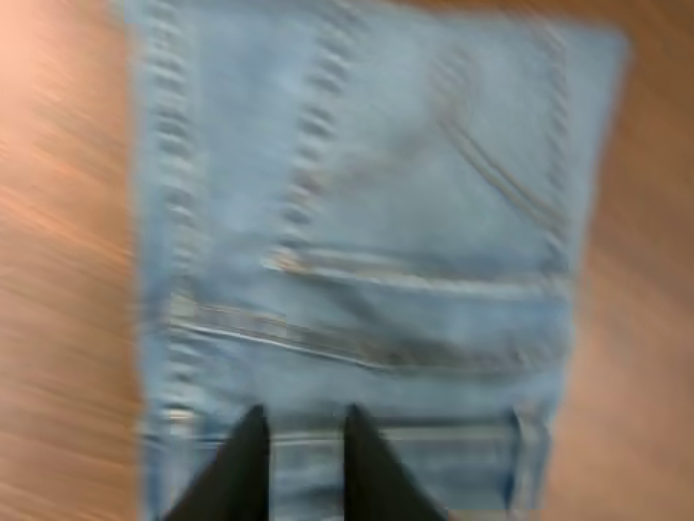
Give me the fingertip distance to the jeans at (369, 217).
Close to 17.4 cm.

